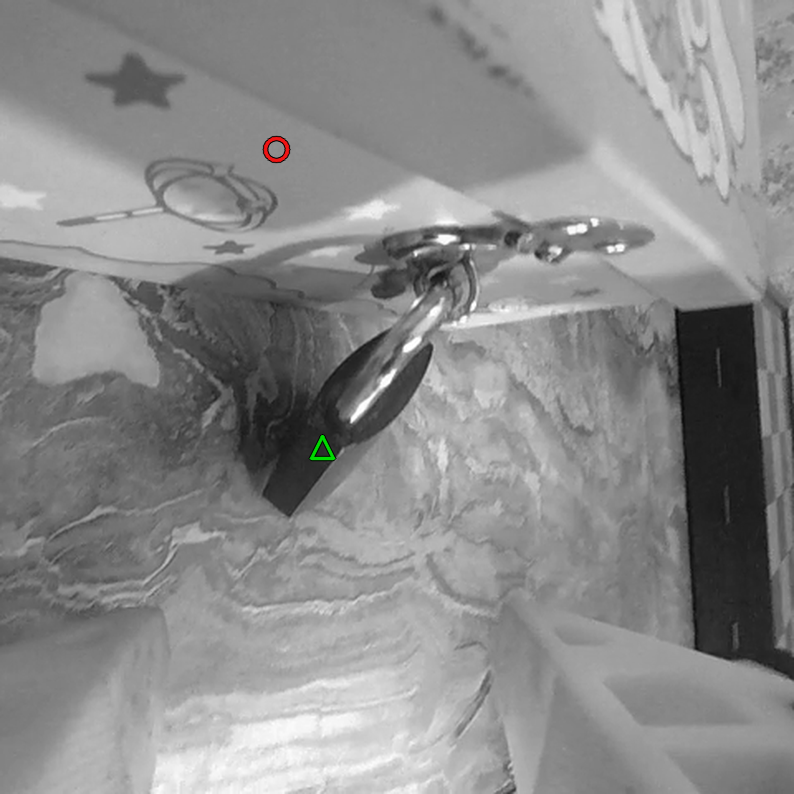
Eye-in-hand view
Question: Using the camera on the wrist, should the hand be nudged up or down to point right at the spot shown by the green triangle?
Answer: Up

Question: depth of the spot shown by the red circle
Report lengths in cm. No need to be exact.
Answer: Roughly 6 centimetres

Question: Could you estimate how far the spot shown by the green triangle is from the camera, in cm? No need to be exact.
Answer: Roughly 11 centimetres

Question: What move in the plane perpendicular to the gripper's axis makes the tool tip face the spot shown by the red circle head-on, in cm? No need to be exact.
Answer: 0 centimetres left, 7 centimetres up

